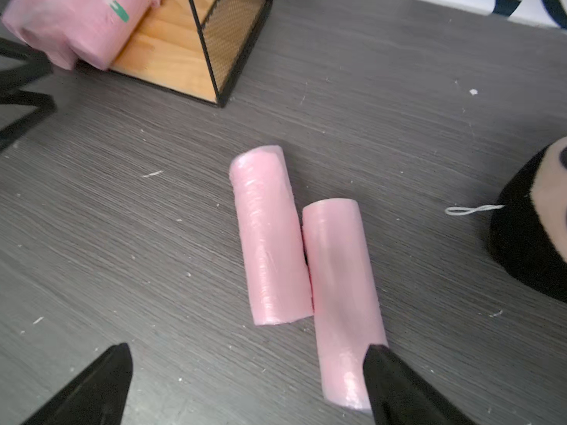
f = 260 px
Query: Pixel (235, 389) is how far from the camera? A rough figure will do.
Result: 22 cm
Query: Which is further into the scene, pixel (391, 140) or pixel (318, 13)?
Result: Pixel (318, 13)
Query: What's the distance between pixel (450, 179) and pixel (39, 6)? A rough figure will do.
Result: 48 cm
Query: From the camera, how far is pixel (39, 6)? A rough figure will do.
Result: 26 cm
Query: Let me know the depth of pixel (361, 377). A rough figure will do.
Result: 18 cm
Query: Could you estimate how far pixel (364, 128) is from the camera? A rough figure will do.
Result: 29 cm
